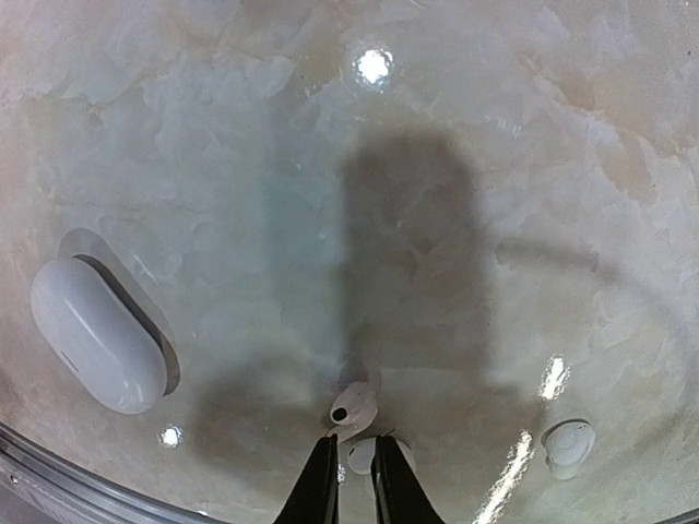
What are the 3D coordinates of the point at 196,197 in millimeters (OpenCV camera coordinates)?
(-48, -20, 107)

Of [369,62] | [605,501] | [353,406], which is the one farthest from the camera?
[605,501]

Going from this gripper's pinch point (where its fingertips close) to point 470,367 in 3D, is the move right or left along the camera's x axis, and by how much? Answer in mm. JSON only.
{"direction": "right", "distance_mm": 38}

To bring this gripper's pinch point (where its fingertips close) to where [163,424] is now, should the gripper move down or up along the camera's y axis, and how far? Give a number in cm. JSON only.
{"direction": "down", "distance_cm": 2.1}

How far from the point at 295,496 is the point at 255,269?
0.224ft

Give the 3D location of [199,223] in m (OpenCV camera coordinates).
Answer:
(-0.047, -0.012, 0.109)

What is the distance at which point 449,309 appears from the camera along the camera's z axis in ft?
0.361

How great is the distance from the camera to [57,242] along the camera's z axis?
0.389 ft

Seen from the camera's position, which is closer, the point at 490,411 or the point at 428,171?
the point at 428,171

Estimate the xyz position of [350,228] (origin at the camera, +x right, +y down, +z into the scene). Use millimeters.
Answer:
(0, -9, 105)

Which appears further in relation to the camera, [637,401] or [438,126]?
[637,401]

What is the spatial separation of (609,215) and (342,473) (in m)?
0.139

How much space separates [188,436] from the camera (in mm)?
142

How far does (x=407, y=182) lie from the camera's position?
3.91 inches

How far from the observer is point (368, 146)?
0.320 feet

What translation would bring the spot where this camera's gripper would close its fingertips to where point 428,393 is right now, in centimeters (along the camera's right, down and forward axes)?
(2.5, -0.7, 2.7)

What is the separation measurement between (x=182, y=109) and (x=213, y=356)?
0.084m

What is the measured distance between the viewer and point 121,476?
0.165m

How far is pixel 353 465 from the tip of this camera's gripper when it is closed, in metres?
0.037

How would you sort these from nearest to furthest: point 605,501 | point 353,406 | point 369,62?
1. point 369,62
2. point 353,406
3. point 605,501

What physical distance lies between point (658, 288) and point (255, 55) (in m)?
0.151

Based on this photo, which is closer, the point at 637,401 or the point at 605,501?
the point at 637,401

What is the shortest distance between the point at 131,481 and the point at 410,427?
0.170 meters

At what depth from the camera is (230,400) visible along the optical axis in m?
0.131

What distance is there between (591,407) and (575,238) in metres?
0.072

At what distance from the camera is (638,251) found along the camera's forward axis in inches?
3.82

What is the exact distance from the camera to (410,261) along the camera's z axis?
4.19 inches
